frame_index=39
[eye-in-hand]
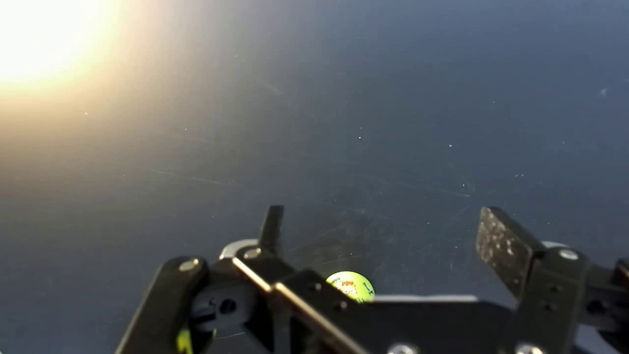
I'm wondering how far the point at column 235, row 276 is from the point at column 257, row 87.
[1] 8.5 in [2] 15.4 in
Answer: 2
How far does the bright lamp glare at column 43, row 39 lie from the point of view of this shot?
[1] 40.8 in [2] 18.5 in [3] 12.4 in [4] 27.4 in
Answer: 2
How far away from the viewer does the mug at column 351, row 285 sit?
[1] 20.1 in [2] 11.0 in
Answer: 1
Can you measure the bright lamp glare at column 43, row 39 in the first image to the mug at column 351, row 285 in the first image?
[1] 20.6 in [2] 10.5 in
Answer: 1
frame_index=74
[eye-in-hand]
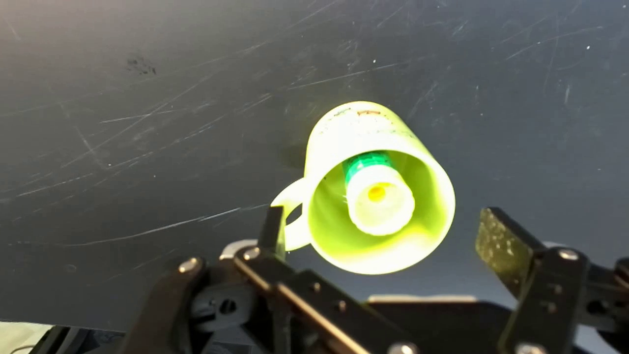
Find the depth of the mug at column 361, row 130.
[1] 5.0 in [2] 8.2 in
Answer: 2
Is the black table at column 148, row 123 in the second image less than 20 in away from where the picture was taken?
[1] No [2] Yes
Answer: 2
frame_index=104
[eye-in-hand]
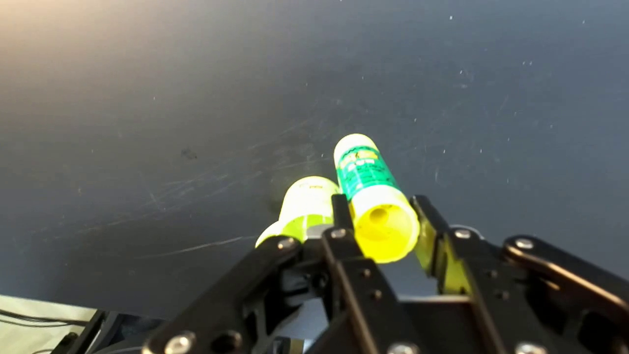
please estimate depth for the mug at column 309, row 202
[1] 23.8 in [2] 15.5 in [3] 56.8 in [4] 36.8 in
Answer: 2
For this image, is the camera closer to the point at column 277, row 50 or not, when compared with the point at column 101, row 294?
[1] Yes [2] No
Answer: 1
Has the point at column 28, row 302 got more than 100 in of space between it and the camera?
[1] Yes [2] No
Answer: 2
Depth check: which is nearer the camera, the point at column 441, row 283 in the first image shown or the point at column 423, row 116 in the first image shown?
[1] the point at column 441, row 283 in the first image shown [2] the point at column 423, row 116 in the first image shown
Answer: 2
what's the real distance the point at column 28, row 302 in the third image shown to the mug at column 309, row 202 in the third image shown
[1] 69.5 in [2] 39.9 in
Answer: 1
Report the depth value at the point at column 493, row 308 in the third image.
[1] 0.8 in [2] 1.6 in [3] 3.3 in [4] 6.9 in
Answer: 3
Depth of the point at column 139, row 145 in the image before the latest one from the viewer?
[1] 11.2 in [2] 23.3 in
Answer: 1
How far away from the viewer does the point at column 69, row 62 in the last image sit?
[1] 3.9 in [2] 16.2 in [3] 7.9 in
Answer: 2
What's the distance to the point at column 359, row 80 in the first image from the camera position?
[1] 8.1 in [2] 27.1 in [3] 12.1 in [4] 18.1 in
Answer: 4
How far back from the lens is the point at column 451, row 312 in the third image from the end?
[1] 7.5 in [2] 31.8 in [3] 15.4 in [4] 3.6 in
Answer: 4
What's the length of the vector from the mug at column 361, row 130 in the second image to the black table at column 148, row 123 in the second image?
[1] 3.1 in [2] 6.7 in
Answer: 2
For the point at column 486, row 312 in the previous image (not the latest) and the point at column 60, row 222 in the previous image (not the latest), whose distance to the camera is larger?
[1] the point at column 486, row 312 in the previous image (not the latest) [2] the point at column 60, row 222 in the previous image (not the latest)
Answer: 2
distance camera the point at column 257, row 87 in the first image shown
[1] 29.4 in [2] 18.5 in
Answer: 2
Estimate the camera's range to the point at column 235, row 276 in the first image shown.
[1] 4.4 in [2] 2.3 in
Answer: 1
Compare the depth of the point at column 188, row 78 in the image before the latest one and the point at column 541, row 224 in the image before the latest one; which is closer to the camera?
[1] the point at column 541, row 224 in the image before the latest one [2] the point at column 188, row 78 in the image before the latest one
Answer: 2
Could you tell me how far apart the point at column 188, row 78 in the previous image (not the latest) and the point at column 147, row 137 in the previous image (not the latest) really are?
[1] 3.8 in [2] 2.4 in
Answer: 2
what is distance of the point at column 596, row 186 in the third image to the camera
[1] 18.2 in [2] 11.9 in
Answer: 1
